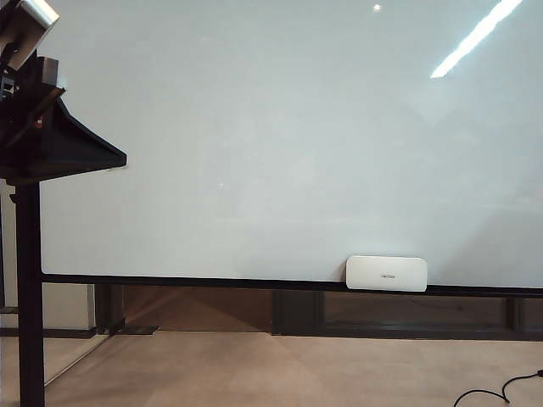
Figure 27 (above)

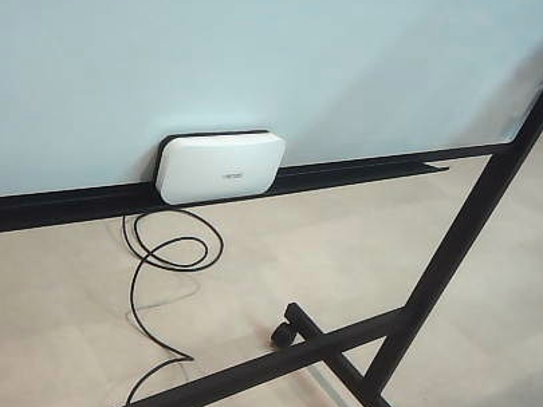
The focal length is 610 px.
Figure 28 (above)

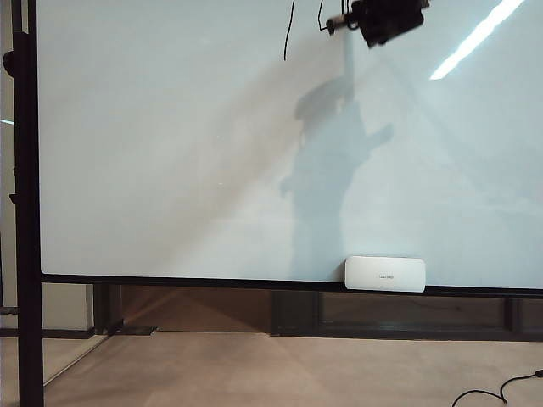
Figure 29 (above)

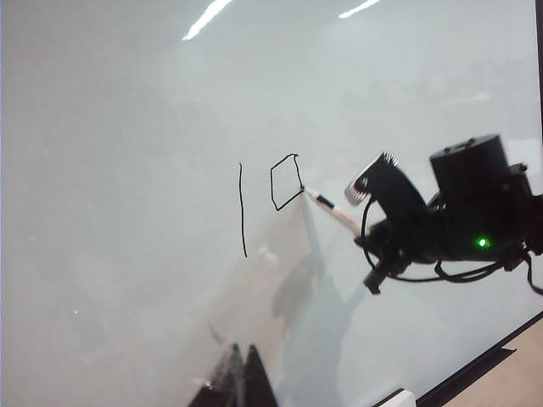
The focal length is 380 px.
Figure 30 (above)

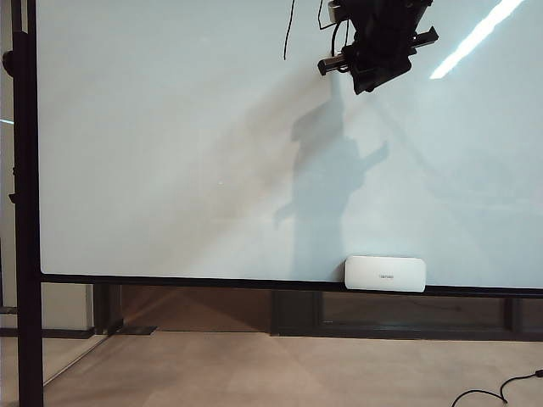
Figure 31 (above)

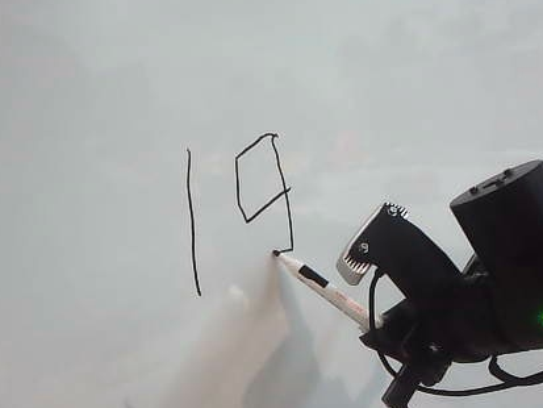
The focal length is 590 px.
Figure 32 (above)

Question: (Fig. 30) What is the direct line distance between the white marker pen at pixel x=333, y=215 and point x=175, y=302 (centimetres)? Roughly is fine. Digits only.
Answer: 25

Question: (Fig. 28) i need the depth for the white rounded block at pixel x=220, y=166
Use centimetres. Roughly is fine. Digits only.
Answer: 55

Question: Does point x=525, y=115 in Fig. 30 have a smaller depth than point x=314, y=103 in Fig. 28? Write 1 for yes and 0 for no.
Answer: 0

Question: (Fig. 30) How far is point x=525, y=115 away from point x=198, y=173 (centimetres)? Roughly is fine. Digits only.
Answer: 68

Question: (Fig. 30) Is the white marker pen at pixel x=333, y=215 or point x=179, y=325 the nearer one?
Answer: point x=179, y=325

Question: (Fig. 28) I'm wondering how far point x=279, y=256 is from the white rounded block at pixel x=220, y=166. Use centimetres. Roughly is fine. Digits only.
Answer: 120

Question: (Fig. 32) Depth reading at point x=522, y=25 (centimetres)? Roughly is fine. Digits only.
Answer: 69

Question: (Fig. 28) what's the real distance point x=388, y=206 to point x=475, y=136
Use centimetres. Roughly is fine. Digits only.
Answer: 134

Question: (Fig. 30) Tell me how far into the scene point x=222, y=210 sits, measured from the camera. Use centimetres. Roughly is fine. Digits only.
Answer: 51

